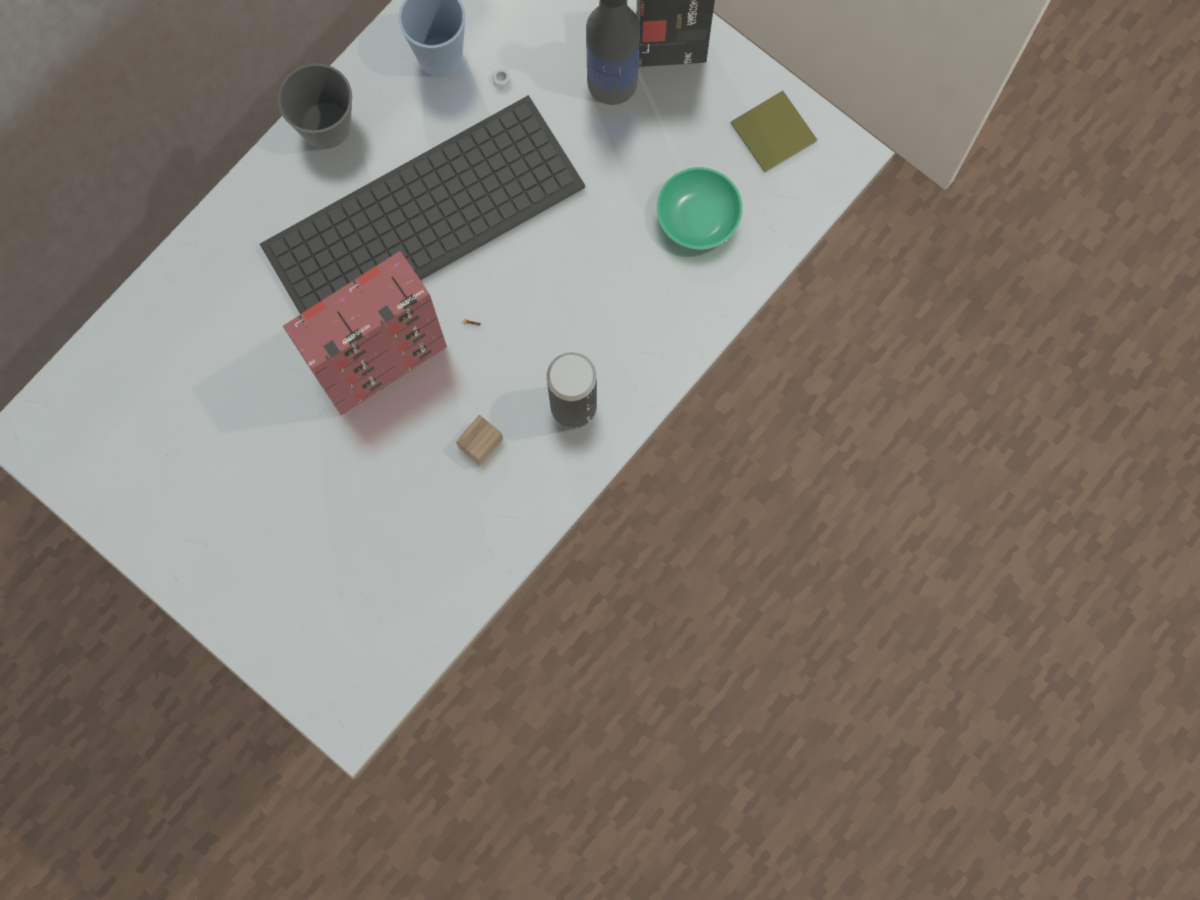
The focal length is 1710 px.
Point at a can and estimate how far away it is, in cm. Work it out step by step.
Pixel: (572, 389)
Edges: (548, 390), (596, 390)
Apparent span = 596 - 548 = 48 px
True span ≈ 5.0 cm
Depth = focal length · true span / apparent span = 1710 · 5.0 / 48 = 178.1 cm
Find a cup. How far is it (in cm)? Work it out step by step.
Pixel: (317, 104)
Edges: (290, 73), (348, 132)
Apparent span = √((348 - 290)² + (132 - 73)²) = 83 px
True span ≈ 9.4 cm
Depth = focal length · true span / apparent span = 1710 · 9.4 / 83 = 193.7 cm
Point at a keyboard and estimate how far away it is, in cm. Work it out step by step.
Pixel: (429, 206)
Edges: (287, 291), (557, 141)
Apparent span = √((557 - 287)² + (291 - 141)²) = 309 px
True span ≈ 35.6 cm
Depth = focal length · true span / apparent span = 1710 · 35.6 / 309 = 197.0 cm
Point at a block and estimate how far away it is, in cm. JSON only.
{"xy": [479, 440], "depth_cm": 188.4}
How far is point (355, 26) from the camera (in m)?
2.448
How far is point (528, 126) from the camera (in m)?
1.982
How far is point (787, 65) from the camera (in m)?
2.781
